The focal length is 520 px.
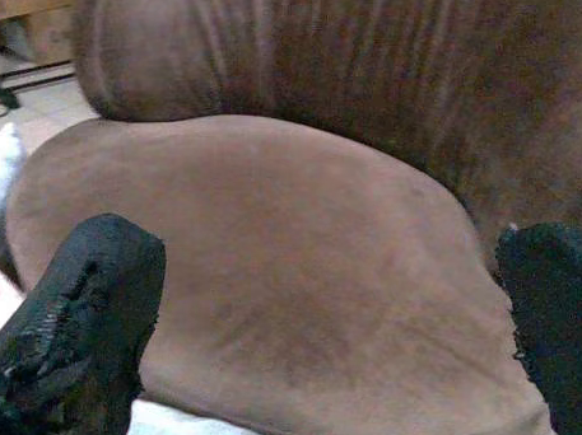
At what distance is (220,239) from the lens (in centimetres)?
56.9

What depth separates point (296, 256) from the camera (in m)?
0.557

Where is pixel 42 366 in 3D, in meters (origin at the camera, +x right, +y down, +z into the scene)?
(-0.031, 0.019, 0.065)

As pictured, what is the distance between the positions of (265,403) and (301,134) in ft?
1.608

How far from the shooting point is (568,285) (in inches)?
3.27

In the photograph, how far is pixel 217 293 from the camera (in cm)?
51.5

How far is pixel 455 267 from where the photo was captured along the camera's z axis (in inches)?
23.40

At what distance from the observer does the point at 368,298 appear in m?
0.525

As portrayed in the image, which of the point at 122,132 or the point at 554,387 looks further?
the point at 122,132

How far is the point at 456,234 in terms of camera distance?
0.654 meters

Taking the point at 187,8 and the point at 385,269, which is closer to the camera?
the point at 385,269

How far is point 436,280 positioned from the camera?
22.26 inches

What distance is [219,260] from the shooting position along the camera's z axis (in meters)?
0.546

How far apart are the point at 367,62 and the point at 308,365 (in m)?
0.507

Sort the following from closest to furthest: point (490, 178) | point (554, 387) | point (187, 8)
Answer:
point (554, 387), point (490, 178), point (187, 8)

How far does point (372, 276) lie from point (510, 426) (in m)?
0.187

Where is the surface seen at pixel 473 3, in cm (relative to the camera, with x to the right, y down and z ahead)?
(25.2, -29.6, 69.3)

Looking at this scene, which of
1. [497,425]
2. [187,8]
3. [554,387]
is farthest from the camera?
[187,8]

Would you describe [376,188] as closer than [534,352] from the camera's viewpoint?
No

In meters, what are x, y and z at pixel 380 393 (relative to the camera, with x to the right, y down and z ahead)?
(0.079, 0.156, 0.461)

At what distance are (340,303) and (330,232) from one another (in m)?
0.108

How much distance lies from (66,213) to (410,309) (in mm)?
413

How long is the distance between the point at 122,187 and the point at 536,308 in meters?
0.605
